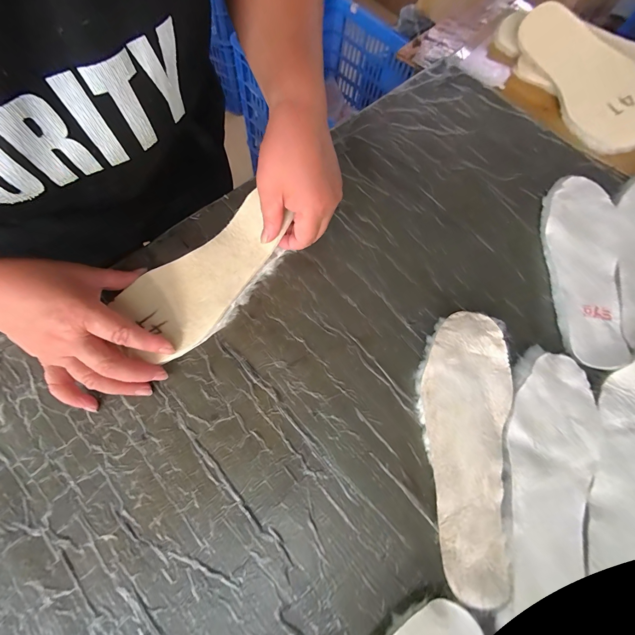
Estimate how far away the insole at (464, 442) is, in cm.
28.4
